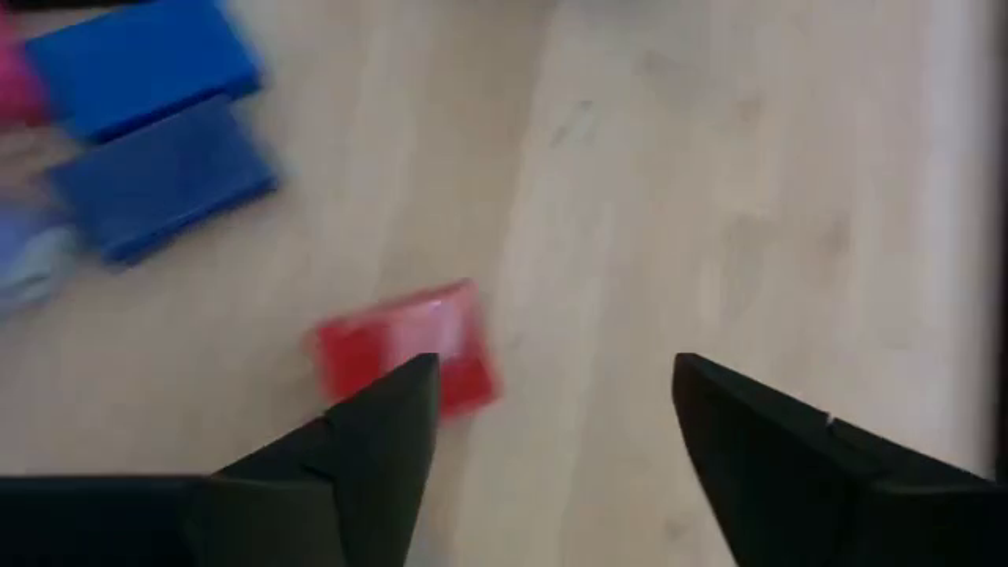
Prompt: Scanning the image from left to right, is the red block at pixel (429, 322) passed before the blue block at pixel (180, 170)?
Response: no

Prompt: Which piece, left or right, would the red block at pixel (429, 322) land in if the picture were sliced top to bottom at a point between the blue block at pixel (180, 170) and the red block at pixel (429, 322)?
Response: right

Prompt: If a horizontal line swept up the image from its bottom edge, which would it touch first, the red block at pixel (429, 322) or the blue block at pixel (180, 170)?
Response: the red block

